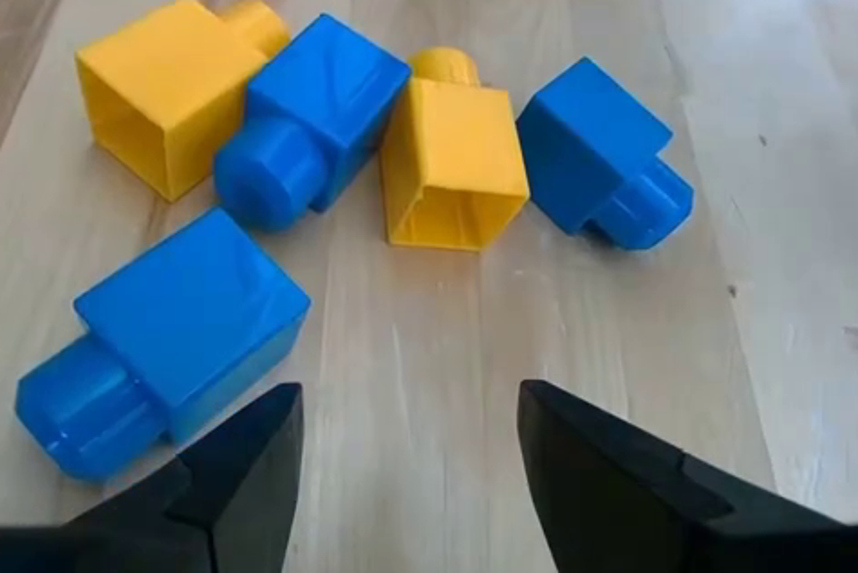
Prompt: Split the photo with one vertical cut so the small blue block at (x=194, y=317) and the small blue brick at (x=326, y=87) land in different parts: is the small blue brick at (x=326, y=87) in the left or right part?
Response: right

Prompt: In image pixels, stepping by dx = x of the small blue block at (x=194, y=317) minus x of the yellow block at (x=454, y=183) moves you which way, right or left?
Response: left

